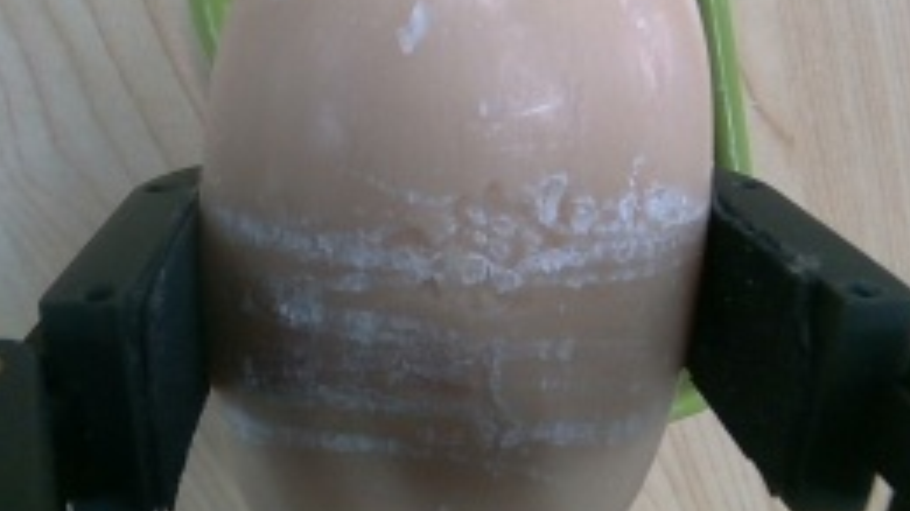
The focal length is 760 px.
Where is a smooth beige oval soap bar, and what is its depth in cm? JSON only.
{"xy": [456, 176], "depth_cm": 7.2}
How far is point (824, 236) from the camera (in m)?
0.080
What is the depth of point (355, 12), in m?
0.072
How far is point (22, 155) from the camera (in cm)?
16.3
